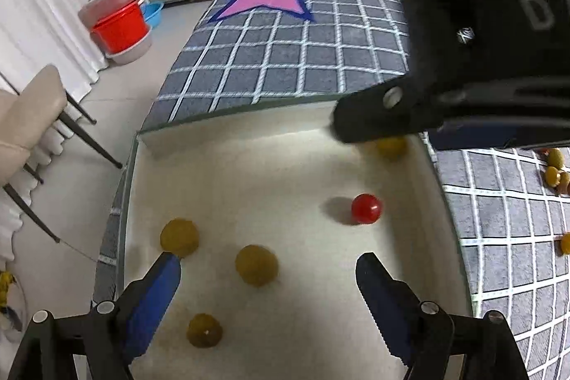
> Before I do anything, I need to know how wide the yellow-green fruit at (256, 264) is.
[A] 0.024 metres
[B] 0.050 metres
A
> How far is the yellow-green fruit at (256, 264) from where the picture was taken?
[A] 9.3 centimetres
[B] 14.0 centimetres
B
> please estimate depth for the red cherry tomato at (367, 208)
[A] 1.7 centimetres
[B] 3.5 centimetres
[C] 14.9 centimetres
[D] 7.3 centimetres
C
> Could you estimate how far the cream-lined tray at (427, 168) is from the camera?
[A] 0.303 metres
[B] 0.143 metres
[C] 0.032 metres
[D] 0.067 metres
B
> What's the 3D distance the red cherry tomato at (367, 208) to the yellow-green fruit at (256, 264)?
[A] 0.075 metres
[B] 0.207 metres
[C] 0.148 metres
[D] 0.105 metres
A
